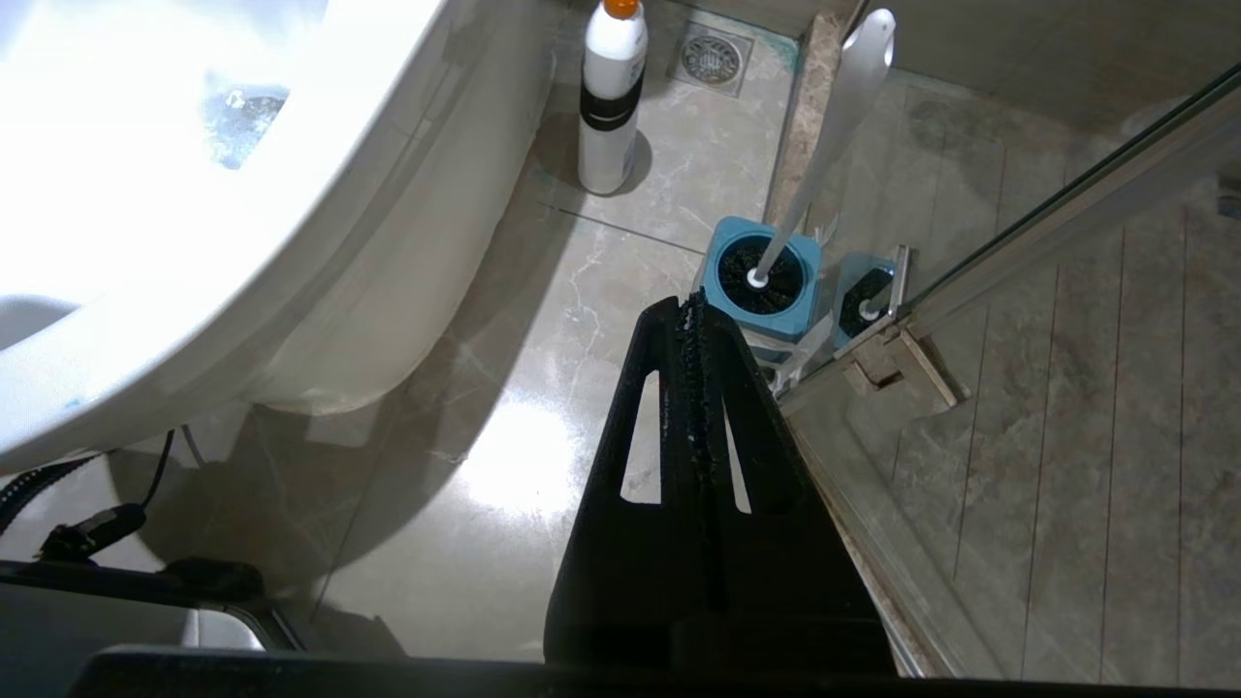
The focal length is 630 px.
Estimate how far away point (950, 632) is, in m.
0.63
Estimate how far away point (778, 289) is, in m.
0.57
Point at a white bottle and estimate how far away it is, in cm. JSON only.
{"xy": [612, 98], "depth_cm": 59.7}
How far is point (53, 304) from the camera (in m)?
0.41
